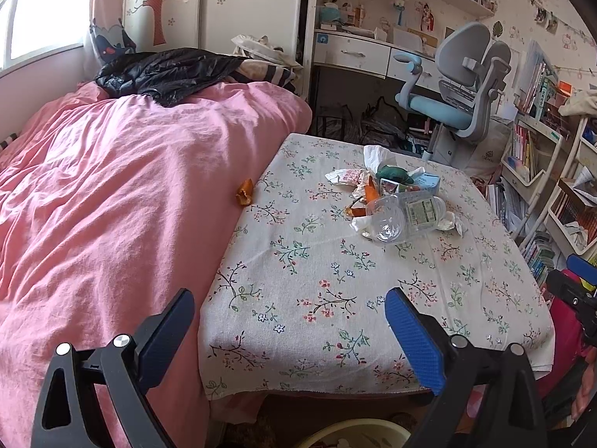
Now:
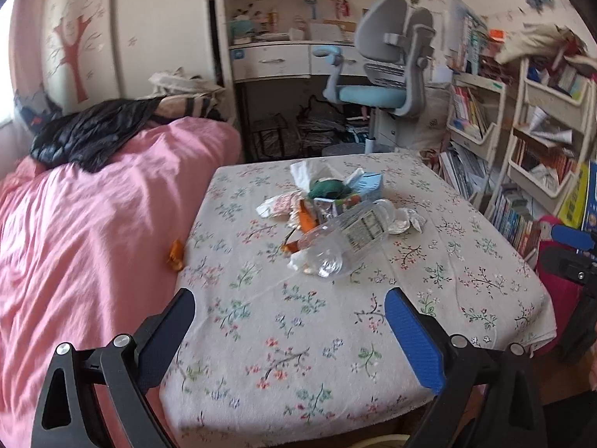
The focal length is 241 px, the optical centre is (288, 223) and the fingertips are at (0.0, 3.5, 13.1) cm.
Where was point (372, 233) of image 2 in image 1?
[428, 216]
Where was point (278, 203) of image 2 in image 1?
[348, 174]
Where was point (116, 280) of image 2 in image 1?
[189, 194]
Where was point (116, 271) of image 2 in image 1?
[190, 187]
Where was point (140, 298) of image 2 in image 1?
[207, 217]
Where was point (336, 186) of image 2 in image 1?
[401, 173]
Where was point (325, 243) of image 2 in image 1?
[389, 211]
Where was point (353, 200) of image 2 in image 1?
[415, 189]
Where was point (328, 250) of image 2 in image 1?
[391, 218]
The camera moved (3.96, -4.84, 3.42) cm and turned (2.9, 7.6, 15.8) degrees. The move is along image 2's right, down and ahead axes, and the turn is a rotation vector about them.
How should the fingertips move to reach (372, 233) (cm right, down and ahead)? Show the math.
Match in image 1: (428, 216)
Lens distortion: too large to triangulate
Depth by eye ~ 25.8 cm
Right of the camera ~ 9.5 cm
Down from the camera ~ 1.0 cm
From the fingertips = (right, down, depth) - fingertips = (9.5, 1.0, 25.8) - (0.0, 3.5, 13.1) = (9.5, -2.5, 12.7) cm
Would closing now pinch that exact spot? no
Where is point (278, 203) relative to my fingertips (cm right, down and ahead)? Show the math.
Match in image 1: (348, 174)
Lens distortion: too large to triangulate
Depth by eye ~ 36.5 cm
Right of the camera = (x - centre x) * depth / focal length = (278 - 288) * 36.5 / 241 = -1.5 cm
Down from the camera = (y - centre y) * depth / focal length = (203 - 223) * 36.5 / 241 = -3.0 cm
From the fingertips = (right, down, depth) - fingertips = (-1.5, -3.0, 36.5) - (0.0, 3.5, 13.1) = (-1.5, -6.5, 23.4) cm
Would closing now pinch that exact spot? no
